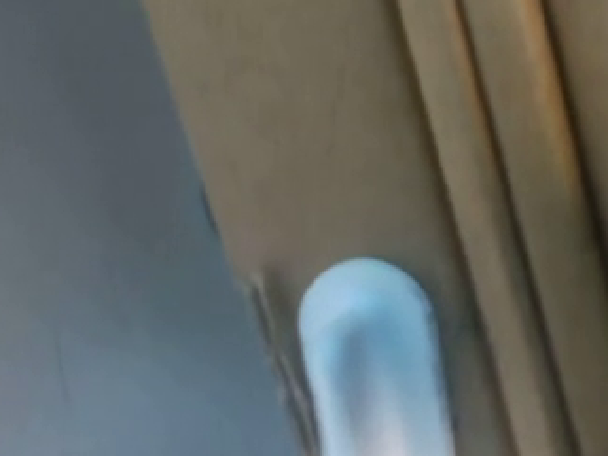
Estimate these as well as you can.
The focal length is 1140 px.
Input: Tell me how far into the scene the spot at pixel <302, 140> sits, measured from the camera. Measure in mm.
Output: The spot at pixel <302, 140> has a depth from the camera of 121 millimeters.
Input: Between the spot at pixel <302, 140> and the spot at pixel <607, 44>, how far is it? Measure in mm.
Output: The actual distance between the spot at pixel <607, 44> and the spot at pixel <302, 140> is close to 32 millimeters.
Input: How far from the camera would you say the spot at pixel <427, 110> is? Measure in mm.
Output: The depth of the spot at pixel <427, 110> is 116 millimeters.
Input: What is the depth value of the spot at pixel <607, 44>? Measure in mm.
Output: The spot at pixel <607, 44> appears at a camera distance of 108 millimeters.
